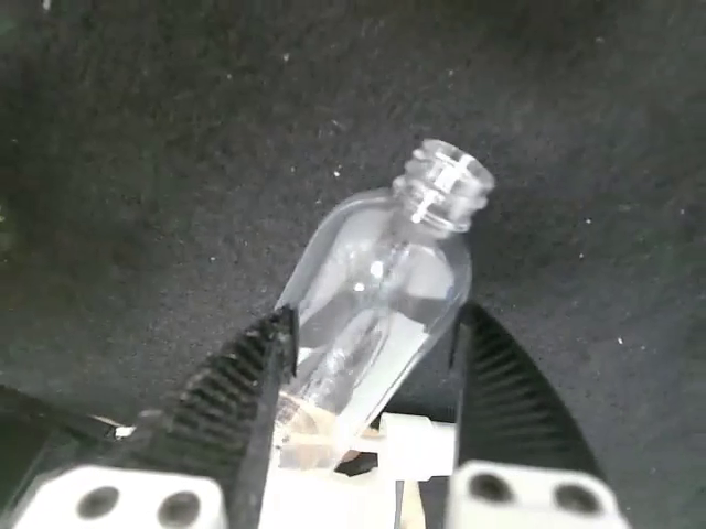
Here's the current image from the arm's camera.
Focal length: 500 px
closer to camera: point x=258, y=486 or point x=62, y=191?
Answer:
Point x=258, y=486
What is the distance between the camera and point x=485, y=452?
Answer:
8.6 centimeters
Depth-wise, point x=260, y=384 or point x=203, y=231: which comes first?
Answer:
Point x=260, y=384
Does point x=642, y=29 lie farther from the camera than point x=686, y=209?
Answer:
No
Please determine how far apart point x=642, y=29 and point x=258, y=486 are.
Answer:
12.4 centimeters
